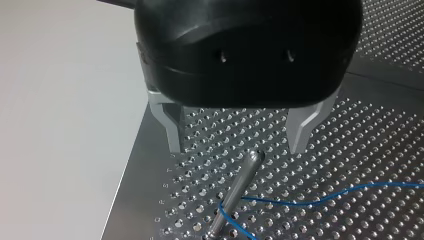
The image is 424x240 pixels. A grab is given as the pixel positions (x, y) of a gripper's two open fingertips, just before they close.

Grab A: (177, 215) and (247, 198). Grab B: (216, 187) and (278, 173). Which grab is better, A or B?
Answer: B

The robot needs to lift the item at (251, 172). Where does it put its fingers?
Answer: [[227, 184], [267, 175]]

